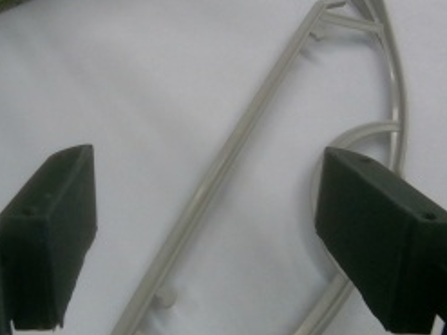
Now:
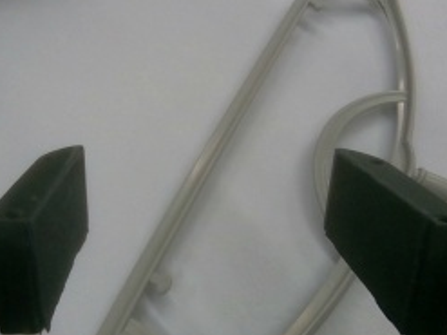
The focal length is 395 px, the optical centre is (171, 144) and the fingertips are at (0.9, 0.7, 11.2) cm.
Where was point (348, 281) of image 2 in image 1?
[341, 300]
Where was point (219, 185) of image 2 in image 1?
[222, 206]
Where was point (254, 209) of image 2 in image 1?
[254, 229]
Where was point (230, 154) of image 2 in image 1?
[233, 177]
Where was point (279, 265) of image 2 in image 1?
[277, 283]
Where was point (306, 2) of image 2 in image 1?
[308, 32]
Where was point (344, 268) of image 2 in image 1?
[338, 286]
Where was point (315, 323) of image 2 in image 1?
out of view
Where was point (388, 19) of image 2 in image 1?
[384, 51]
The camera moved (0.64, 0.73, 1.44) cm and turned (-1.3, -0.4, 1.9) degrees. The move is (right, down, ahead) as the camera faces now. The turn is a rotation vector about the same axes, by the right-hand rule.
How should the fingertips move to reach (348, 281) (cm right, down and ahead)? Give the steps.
Match in image 1: (341, 300)
Lens distortion: small
Corrected for the turn = (341, 300) rotated by (1.3, 0.4, -1.9) degrees = (348, 284)
Disparity in y = 284 − 281 = 3 px, too small to triangulate
Depth by eye ≈ 19.0 cm
Right of the camera = (x − centre x) × depth / focal length = (348 − 171) × 19.0 / 395 = 8.5 cm
Down from the camera = (y − centre y) × depth / focal length = (281 − 144) × 19.0 / 395 = 6.6 cm
Offset = (right, down, depth) − fingertips = (8.5, 6.6, 19.0) − (0.9, 0.7, 11.2) = (7.6, 5.9, 7.8) cm
Is that point where the fingertips would close? no
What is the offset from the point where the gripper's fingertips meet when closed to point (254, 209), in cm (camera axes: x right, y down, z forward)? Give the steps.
Match in image 1: (254, 229)
Lens distortion: small
Corrected for the turn = (254, 229) rotated by (1.3, 0.4, -1.9) degrees = (259, 217)
Disparity in y = 217 − 209 = 8 px, too small to triangulate
Depth by eye ≈ 22.0 cm
Right of the camera = (x − centre x) × depth / focal length = (254 − 171) × 22.0 / 395 = 4.6 cm
Down from the camera = (y − centre y) × depth / focal length = (209 − 144) × 22.0 / 395 = 3.6 cm
Offset = (right, down, depth) − fingertips = (4.6, 3.6, 22.0) − (0.9, 0.7, 11.2) = (3.7, 2.9, 10.8) cm
Is that point where the fingertips would close? no
